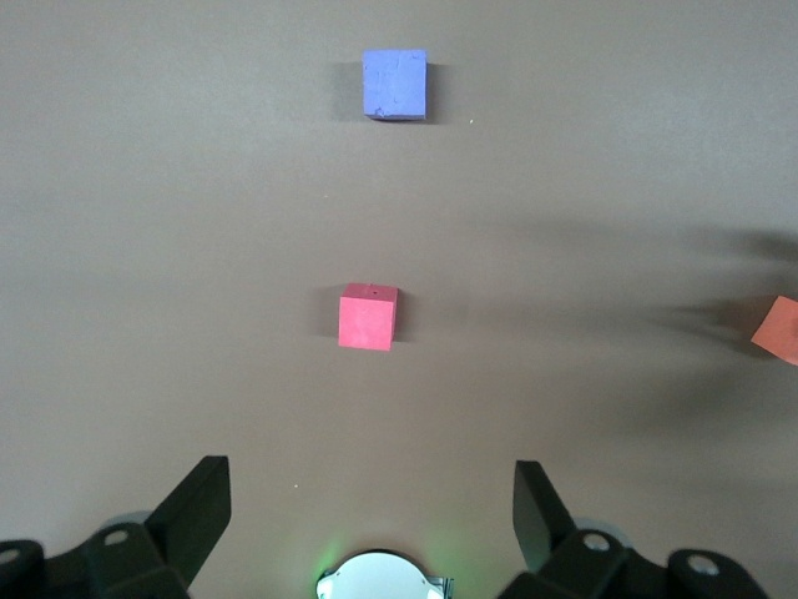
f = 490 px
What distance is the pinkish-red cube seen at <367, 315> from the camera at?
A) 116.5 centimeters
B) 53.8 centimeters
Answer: B
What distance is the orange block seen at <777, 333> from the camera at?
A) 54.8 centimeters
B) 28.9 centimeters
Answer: A
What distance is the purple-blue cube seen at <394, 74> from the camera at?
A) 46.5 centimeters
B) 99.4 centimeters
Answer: A
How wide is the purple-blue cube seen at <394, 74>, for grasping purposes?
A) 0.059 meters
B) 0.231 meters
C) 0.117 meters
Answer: A
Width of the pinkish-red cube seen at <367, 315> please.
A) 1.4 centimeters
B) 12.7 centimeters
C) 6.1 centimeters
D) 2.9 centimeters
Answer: C
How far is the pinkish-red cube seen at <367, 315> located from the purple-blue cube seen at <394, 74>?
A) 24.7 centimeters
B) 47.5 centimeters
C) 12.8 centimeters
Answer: A
